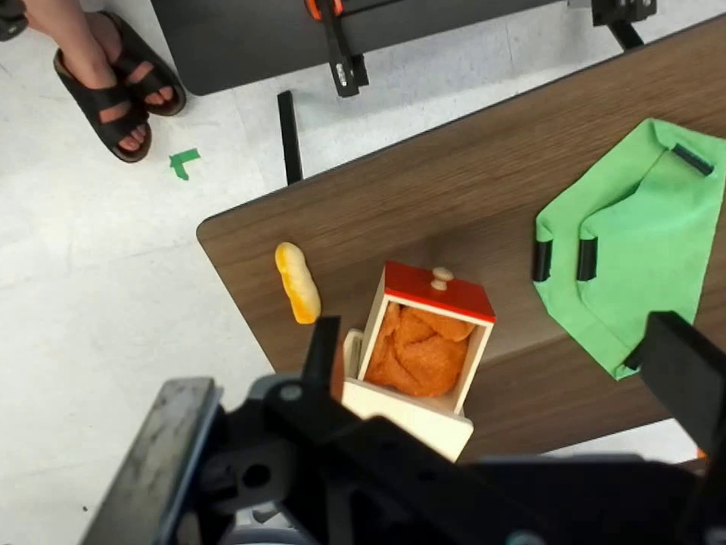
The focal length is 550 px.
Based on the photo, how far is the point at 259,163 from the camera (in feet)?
4.291

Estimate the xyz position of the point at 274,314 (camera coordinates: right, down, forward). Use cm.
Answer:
(-10.4, 5.0, 66.4)

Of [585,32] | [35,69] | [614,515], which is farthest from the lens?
[35,69]

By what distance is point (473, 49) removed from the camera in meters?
1.132

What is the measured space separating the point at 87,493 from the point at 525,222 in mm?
1843

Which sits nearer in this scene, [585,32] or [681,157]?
[681,157]

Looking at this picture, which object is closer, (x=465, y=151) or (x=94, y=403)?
(x=465, y=151)

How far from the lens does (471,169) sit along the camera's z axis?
56.3 centimetres

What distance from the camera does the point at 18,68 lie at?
4.198 feet

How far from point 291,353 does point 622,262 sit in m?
0.398

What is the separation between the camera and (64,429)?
5.758 ft

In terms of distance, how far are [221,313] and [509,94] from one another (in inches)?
36.14

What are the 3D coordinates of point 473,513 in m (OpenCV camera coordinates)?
(0.015, 0.032, 0.072)

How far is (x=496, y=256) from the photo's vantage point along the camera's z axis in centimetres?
60.0

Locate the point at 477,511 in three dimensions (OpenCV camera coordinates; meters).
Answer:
(0.015, 0.032, 0.073)

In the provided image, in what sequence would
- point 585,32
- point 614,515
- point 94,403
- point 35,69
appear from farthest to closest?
point 94,403 → point 35,69 → point 585,32 → point 614,515

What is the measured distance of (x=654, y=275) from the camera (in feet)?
1.942

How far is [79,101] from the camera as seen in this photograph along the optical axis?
3.803 ft

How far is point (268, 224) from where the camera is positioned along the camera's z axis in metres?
0.619

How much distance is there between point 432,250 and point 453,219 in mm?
43

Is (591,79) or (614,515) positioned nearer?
(614,515)

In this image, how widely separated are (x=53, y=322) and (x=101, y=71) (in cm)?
79.0

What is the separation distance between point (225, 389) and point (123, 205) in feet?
1.921
